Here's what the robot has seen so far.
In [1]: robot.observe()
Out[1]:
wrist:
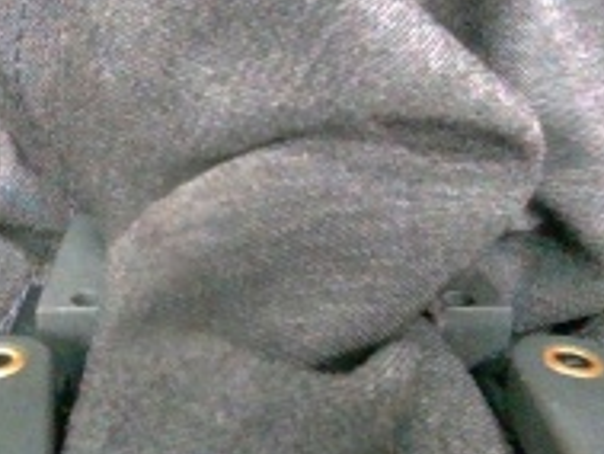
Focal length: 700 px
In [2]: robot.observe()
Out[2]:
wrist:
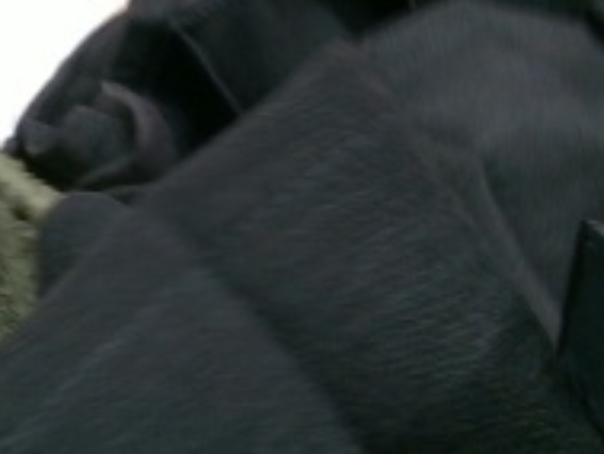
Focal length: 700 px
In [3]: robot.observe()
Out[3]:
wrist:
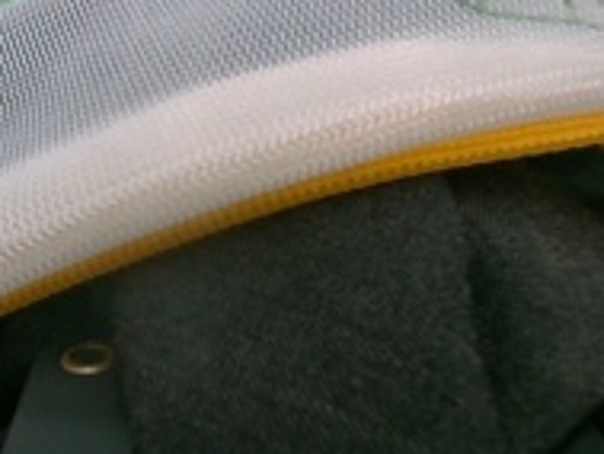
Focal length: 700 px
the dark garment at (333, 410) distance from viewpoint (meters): 0.068
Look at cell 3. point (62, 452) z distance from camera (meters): 0.065
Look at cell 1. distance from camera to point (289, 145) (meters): 0.073
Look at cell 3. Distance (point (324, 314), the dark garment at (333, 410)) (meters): 0.009
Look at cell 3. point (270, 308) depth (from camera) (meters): 0.073
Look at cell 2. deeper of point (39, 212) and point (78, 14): point (78, 14)
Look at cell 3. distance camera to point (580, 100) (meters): 0.078
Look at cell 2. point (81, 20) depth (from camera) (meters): 0.318
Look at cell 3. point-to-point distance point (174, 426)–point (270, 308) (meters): 0.015
